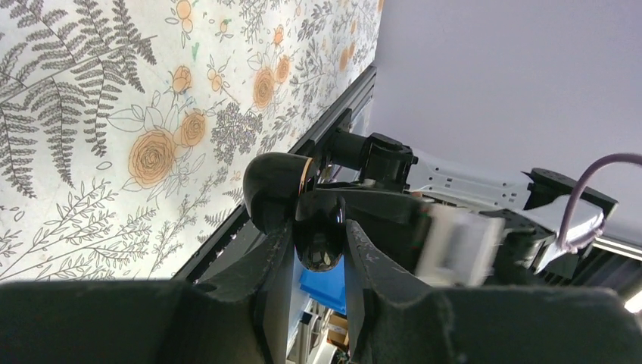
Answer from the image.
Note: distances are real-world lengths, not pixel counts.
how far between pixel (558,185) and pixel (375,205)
From pixel (558,185) to pixel (375,205) it is 40 cm.
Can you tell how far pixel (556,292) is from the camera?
Pixel (556,292) sits 3 cm from the camera.
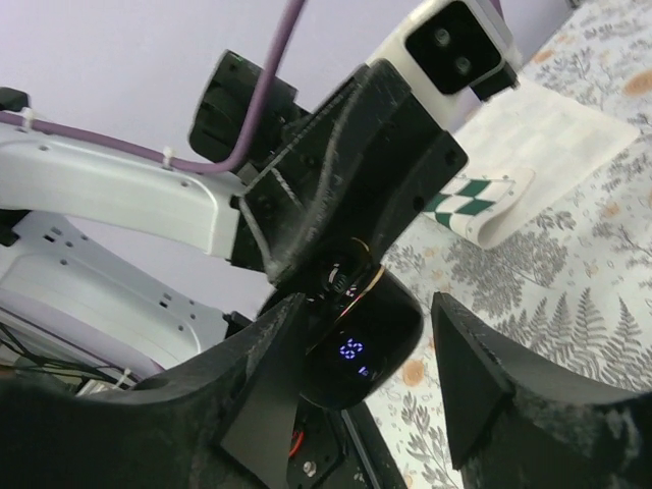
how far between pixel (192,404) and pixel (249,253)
From pixel (192,404) to pixel (249,253) it is 28 cm.
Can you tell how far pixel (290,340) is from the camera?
Pixel (290,340) sits 13 cm from the camera.
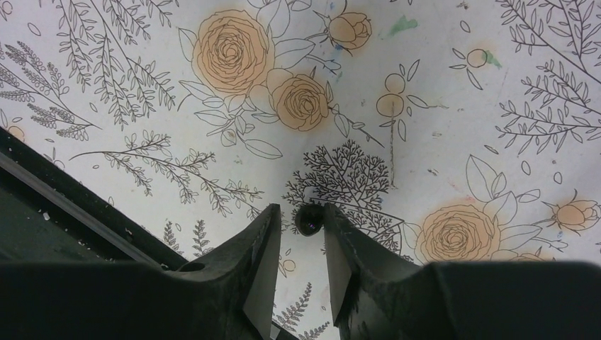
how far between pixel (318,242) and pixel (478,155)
From pixel (318,242) to pixel (478,155) it is 9 cm.
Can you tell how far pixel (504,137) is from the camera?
Pixel (504,137) sits 14 cm from the camera.
